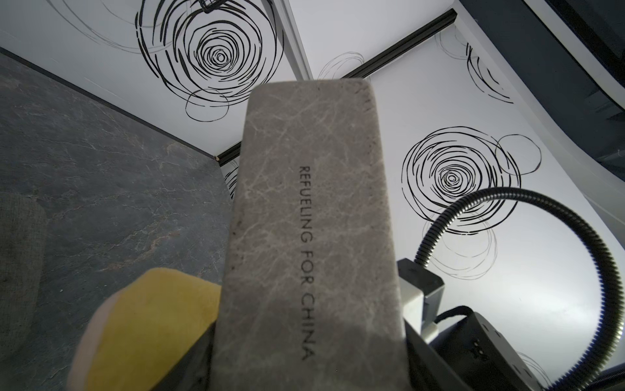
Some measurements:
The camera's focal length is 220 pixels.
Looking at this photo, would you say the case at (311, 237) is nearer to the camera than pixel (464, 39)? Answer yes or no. yes
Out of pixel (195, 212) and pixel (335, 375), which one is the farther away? pixel (195, 212)
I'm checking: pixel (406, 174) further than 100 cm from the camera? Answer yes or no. no
